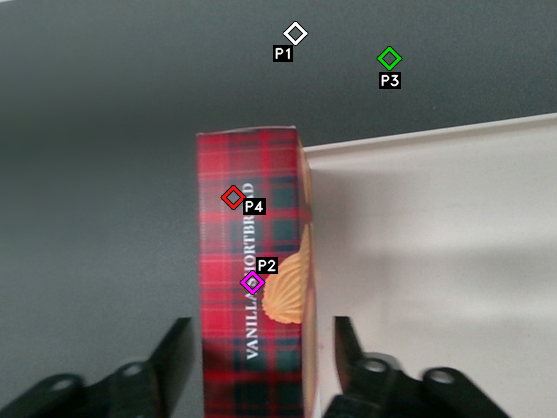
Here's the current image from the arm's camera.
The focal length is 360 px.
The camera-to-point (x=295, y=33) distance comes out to 24.8 centimeters.
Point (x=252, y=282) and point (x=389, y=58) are 18.5 centimeters apart.
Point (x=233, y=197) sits 13.7 centimeters from the camera.
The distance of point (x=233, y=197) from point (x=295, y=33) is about 16.4 centimeters.
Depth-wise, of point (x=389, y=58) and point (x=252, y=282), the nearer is point (x=252, y=282).
